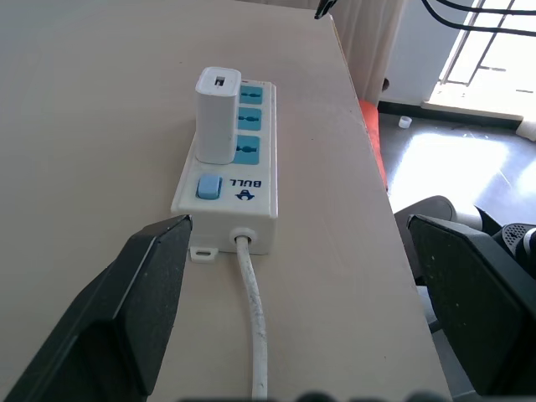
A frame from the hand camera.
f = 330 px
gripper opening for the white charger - 23mm
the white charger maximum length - 58mm
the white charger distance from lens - 181mm
